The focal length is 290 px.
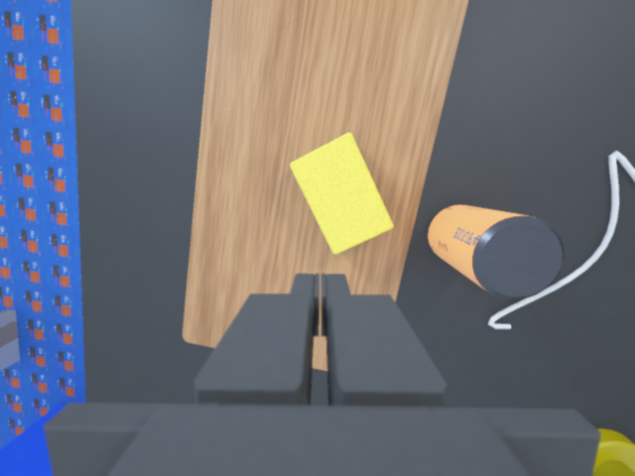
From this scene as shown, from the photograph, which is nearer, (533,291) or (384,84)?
(533,291)

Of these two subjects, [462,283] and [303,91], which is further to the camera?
[462,283]

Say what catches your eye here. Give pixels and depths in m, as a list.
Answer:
- can (498, 249): 0.216 m
- sponge (341, 193): 0.300 m

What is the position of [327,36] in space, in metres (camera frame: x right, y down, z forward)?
(0.011, -0.215, 0.307)

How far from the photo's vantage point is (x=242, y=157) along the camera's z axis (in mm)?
337

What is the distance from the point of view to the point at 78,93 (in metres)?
0.338

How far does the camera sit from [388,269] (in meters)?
0.349

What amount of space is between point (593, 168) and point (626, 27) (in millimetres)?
136

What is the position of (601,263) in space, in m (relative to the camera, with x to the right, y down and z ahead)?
(0.324, 0.029, 0.330)

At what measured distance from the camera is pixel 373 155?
0.326 meters

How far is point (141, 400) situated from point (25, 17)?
1730mm

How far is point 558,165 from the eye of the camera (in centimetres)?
31.4

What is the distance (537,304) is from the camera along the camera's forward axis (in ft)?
1.128

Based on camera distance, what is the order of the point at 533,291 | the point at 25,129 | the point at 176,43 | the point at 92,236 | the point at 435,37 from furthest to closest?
the point at 25,129, the point at 92,236, the point at 176,43, the point at 435,37, the point at 533,291

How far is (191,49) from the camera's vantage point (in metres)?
0.320

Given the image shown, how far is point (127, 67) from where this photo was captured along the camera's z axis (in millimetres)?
329

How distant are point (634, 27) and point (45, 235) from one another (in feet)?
6.522

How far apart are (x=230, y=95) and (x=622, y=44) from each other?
1.334ft
